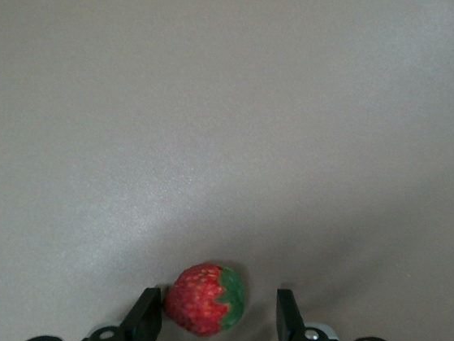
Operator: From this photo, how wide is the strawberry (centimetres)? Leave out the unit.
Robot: 3.3
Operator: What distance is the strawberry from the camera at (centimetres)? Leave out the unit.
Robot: 14.1
